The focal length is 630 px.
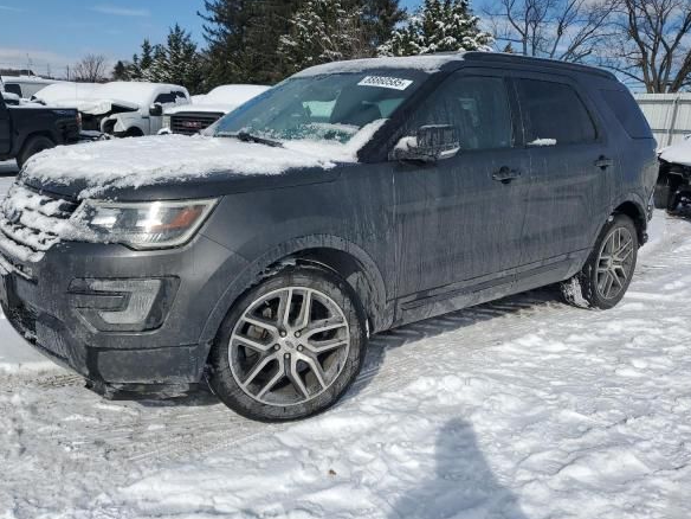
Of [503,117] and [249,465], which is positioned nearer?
[249,465]

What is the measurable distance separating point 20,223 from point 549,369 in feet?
9.56

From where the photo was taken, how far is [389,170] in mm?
3177

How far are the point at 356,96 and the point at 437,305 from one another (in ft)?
4.13

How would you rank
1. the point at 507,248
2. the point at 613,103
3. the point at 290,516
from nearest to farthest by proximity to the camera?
the point at 290,516 → the point at 507,248 → the point at 613,103

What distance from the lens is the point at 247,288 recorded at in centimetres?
272

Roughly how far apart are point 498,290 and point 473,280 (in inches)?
11.9

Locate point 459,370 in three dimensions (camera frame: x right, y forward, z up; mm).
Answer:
(650, 3608, -630)

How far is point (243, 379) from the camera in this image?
2.82m

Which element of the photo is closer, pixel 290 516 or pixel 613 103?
pixel 290 516

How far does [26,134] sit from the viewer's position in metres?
11.3

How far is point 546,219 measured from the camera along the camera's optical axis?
4.07 m

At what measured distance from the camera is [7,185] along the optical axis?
1008 cm

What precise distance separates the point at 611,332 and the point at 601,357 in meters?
0.54

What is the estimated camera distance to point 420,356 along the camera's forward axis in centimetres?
382

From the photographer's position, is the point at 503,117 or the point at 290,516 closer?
the point at 290,516

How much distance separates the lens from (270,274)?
2777mm

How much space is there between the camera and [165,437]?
2.83 meters

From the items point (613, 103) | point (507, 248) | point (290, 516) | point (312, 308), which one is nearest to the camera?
point (290, 516)

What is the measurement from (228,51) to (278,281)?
4051cm

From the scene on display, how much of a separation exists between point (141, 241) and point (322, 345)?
96 centimetres

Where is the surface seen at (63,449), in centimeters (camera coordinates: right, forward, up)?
(-120, 268, -81)

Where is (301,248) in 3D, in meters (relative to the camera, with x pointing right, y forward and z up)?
(-0.20, 2.83, 0.05)
